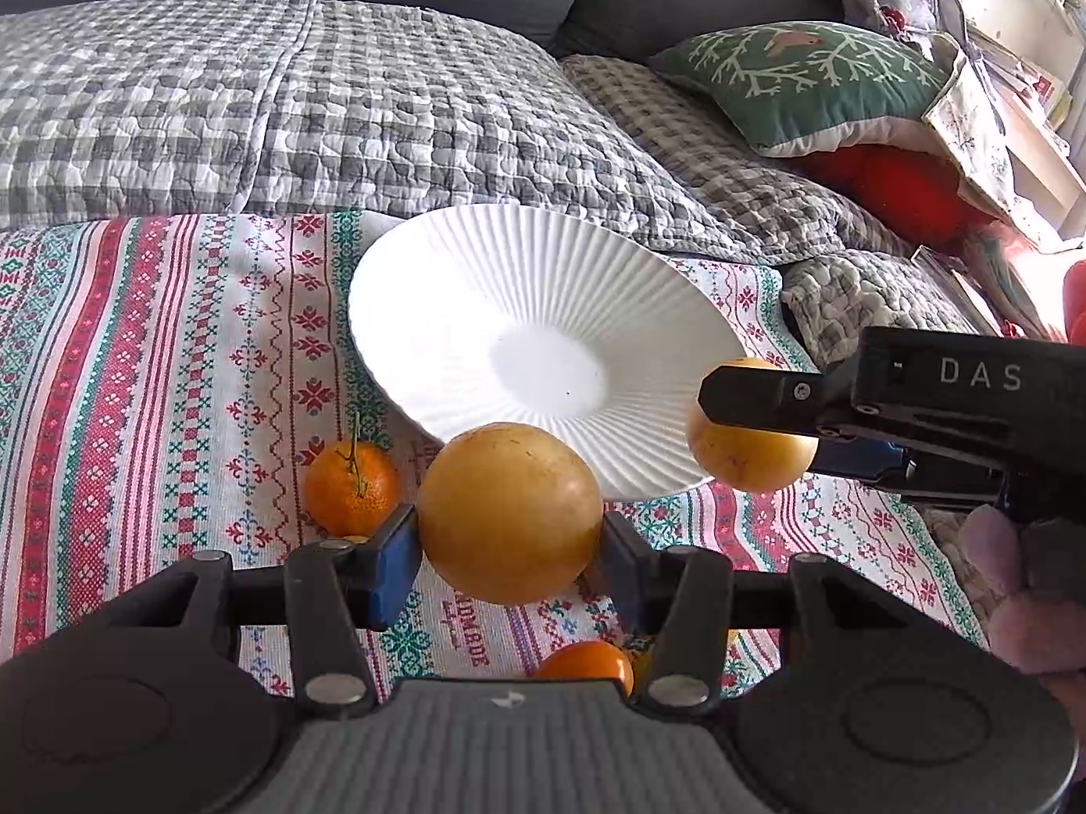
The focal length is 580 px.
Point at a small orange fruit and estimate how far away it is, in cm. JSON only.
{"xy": [587, 661], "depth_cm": 18.3}
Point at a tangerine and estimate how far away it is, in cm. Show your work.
Location: (352, 487)
Opposite edges: (314, 524), (386, 452)
Apparent size = √((386 - 314)² + (524 - 452)²) = 102 px
Physical size ≈ 3.9 cm
Distance = focal length × physical size / apparent size = 580 × 3.9 / 102 = 22.2 cm
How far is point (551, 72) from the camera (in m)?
0.635
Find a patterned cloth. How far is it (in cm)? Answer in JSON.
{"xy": [97, 399], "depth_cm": 21.7}
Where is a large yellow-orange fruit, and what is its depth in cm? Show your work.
Location: (509, 514)
Opposite edges: (417, 496), (599, 532)
Apparent size = √((599 - 417)² + (532 - 496)²) = 186 px
Physical size ≈ 4.2 cm
Distance = focal length × physical size / apparent size = 580 × 4.2 / 186 = 13.1 cm
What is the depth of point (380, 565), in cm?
10.4
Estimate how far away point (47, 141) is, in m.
0.264
